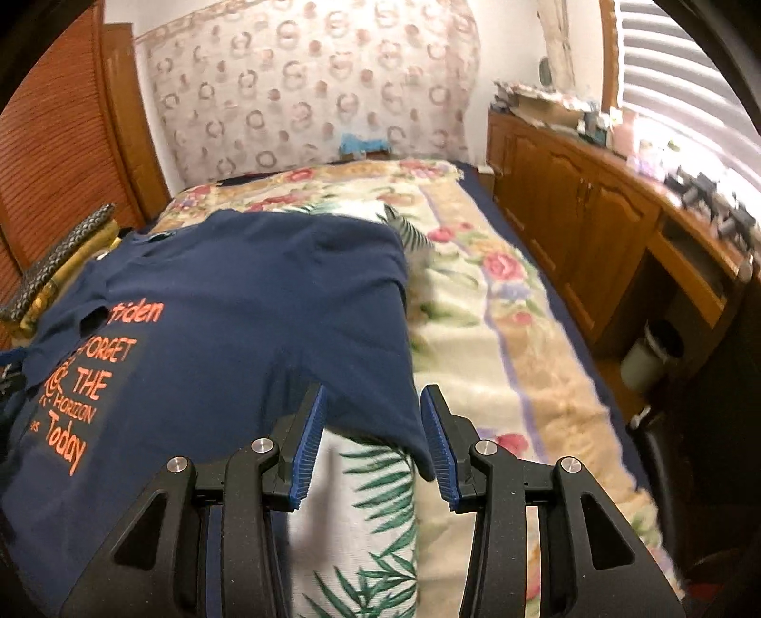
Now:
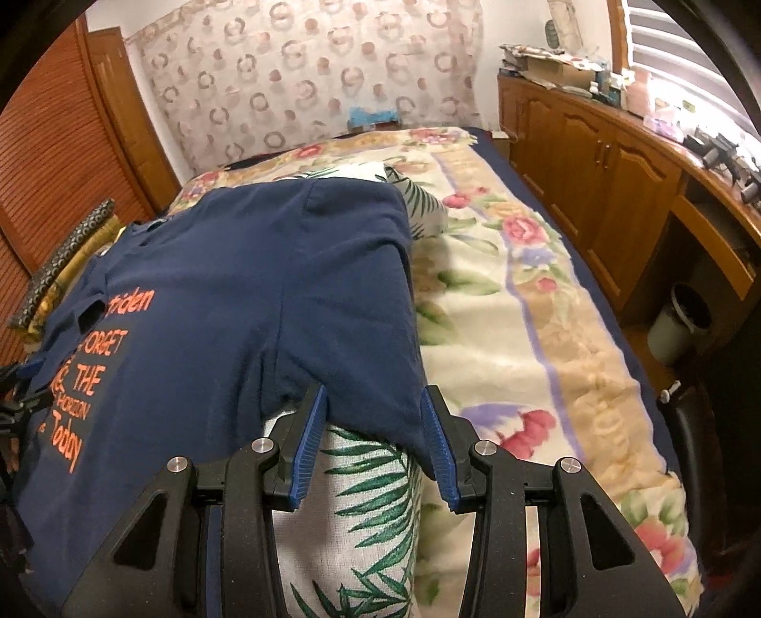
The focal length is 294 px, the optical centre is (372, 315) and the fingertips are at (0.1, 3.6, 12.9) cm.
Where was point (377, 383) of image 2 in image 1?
[390, 400]
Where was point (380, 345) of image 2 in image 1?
[389, 370]
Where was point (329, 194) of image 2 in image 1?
[339, 232]
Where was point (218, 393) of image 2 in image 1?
[241, 408]
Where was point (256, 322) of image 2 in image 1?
[278, 345]
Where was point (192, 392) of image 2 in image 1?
[214, 405]
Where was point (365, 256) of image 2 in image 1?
[372, 292]
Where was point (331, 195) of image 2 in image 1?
[341, 233]
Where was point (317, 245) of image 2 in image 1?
[328, 278]
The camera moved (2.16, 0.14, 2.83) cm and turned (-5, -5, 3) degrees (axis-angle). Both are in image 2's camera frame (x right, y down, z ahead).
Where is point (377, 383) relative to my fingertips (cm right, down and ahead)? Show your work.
In image 1: (390, 400)
Lens distortion: small
Without the rotation = (390, 400) rotated by (5, 5, -3) degrees = (419, 372)
Parallax in x = 419 - 377 = 42 px
Pixels from centre = 419 - 372 = 47 px
Depth = (focal length × move right - pixels from centre × move ahead) / parallax = (294 × 2.16 - 47 × 2.83) / 42 = (635.04 - 133.01) / 42 = 502.03 / 42 = 12.0 cm
Right of the camera = (x - centre x) × depth / focal length = (377 - 372) × 12.0 / 294 = 0.2 cm
Down from the camera = (y - centre y) × depth / focal length = (383 - 315) × 12.0 / 294 = 2.8 cm
Offset = (right, down, depth) - fingertips = (0.2, 2.8, 12.0) - (0.1, 3.6, 12.9) = (0.1, -0.8, -0.9) cm
Between the fingers? maybe
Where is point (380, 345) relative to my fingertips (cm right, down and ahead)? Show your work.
In image 1: (389, 370)
Lens distortion: small
Without the rotation = (389, 370) rotated by (5, 5, -3) degrees = (417, 343)
Parallax in x = 417 - 380 = 37 px
Pixels from centre = 417 - 372 = 45 px
Depth = (focal length × move right - pixels from centre × move ahead) / parallax = (294 × 2.16 - 45 × 2.83) / 37 = (635.04 - 127.35) / 37 = 507.69 / 37 = 13.7 cm
Right of the camera = (x - centre x) × depth / focal length = (380 - 372) × 13.7 / 294 = 0.4 cm
Down from the camera = (y - centre y) × depth / focal length = (345 - 315) × 13.7 / 294 = 1.4 cm
Offset = (right, down, depth) - fingertips = (0.4, 1.4, 13.7) - (0.1, 3.6, 12.9) = (0.3, -2.2, 0.8) cm
Between the fingers? no
